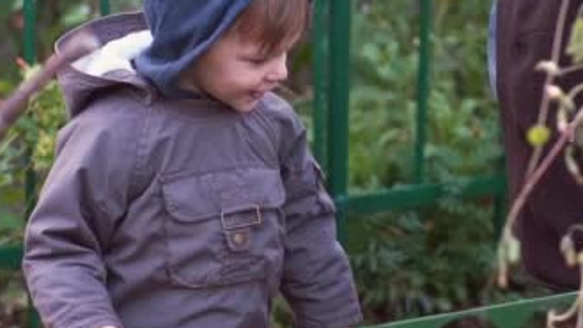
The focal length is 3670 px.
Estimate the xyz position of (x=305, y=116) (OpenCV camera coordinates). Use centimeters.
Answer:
(3, -11, 859)

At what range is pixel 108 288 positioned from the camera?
546 centimetres

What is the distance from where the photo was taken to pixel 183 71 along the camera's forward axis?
5366 millimetres

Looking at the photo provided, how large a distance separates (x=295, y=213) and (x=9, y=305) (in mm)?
2029

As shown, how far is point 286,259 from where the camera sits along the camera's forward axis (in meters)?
5.82

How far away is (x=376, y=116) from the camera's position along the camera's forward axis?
343 inches

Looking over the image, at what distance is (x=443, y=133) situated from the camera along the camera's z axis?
862 centimetres

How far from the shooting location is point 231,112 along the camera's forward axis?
5544 mm

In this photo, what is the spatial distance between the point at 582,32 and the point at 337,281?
2.78 meters

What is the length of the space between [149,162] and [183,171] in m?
0.06

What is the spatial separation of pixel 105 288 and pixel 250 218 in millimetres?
264

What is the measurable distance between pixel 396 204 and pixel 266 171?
257cm

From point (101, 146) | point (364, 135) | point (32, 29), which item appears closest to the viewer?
point (101, 146)

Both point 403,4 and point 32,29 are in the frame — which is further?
point 403,4

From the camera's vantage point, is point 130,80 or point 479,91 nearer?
point 130,80

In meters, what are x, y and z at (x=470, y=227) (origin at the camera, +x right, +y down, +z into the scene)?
(0.42, 0.15, 8.60)

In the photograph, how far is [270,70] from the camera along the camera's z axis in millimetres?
5346

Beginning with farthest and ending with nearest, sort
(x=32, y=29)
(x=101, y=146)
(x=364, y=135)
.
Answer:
(x=364, y=135) > (x=32, y=29) > (x=101, y=146)

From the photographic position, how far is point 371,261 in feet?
26.9

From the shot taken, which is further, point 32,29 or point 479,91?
point 479,91

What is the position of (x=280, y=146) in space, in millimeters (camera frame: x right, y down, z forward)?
(-17, -28, 5715)

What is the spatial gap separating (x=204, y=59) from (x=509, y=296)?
10.8ft

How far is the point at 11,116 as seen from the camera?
111 inches
